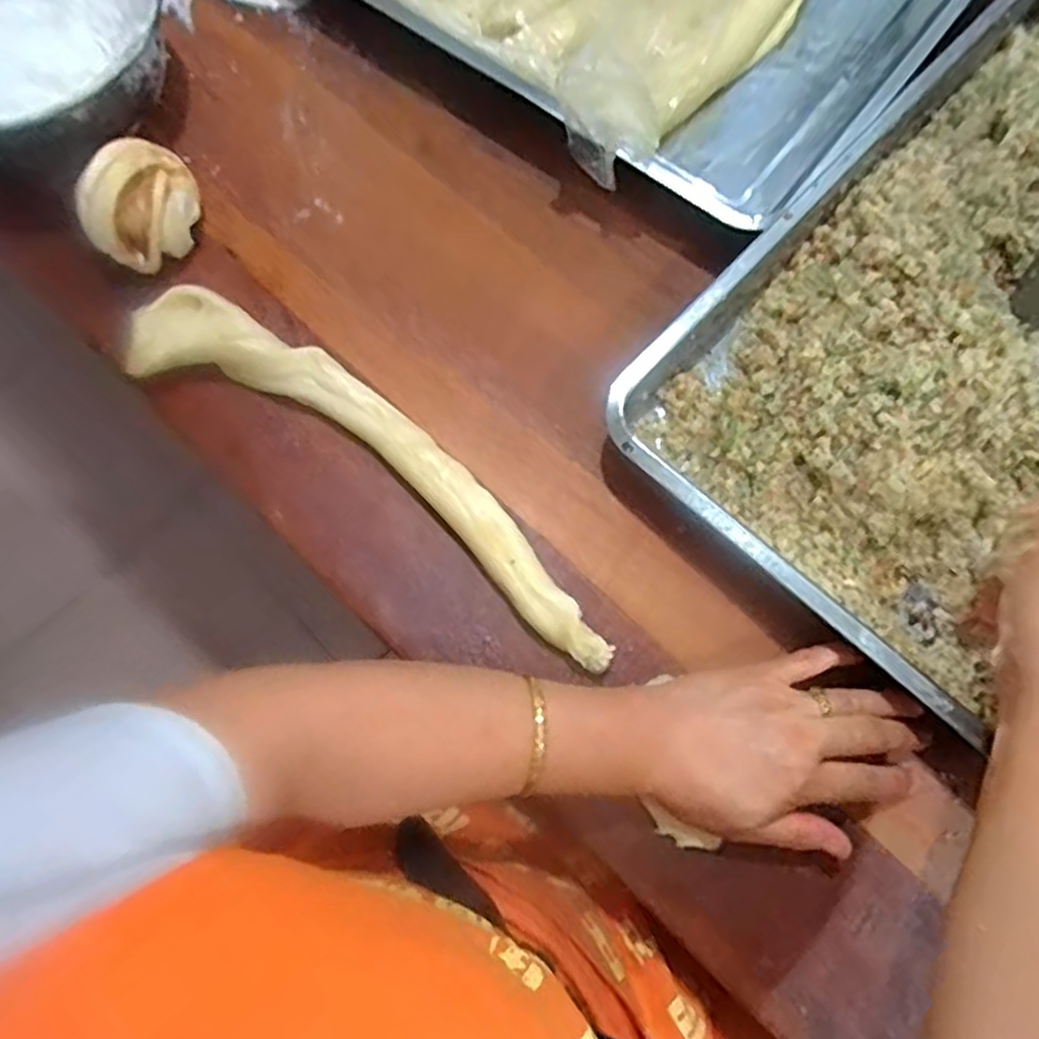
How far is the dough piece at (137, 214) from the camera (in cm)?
55.3
